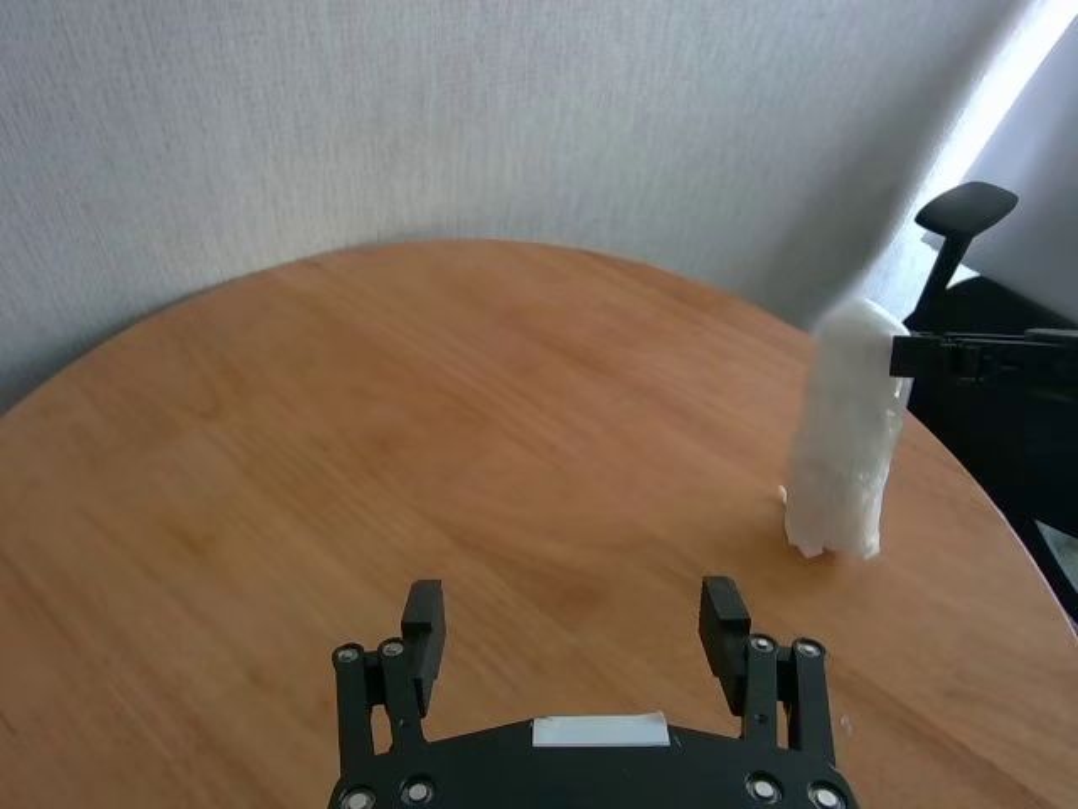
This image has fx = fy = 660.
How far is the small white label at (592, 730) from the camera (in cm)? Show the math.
True size ≈ 2.3 cm
Edge pixels: (533, 730), (667, 730)
Size in pixels = 667 - 533 = 134 px
Distance = focal length × true size / size in pixels = 660 × 2.3 / 134 = 11.3 cm
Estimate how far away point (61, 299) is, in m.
0.420
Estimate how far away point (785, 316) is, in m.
1.143
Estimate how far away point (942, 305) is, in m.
1.139
